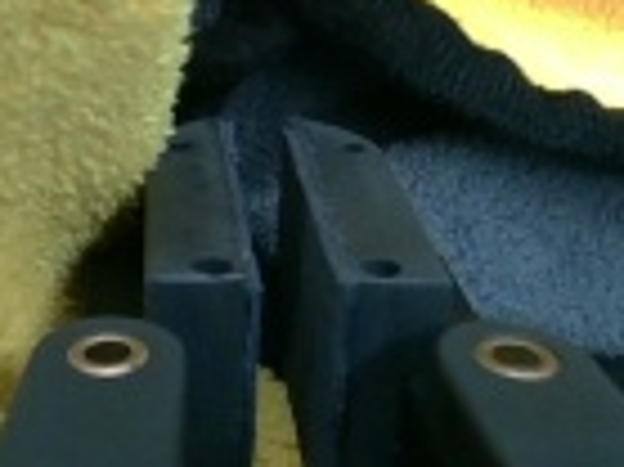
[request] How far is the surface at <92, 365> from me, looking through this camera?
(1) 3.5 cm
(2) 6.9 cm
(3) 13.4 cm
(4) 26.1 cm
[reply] 2
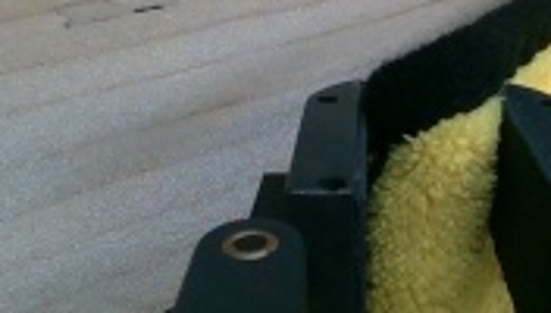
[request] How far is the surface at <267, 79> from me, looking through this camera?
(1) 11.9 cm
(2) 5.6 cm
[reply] 1
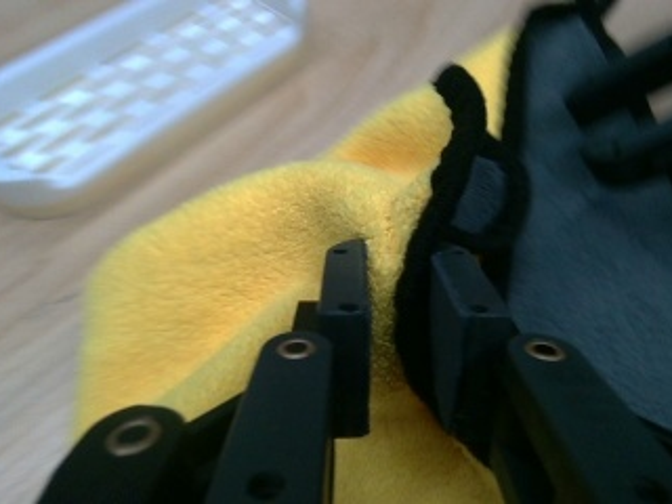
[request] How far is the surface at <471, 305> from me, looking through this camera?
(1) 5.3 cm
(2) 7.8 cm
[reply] 2
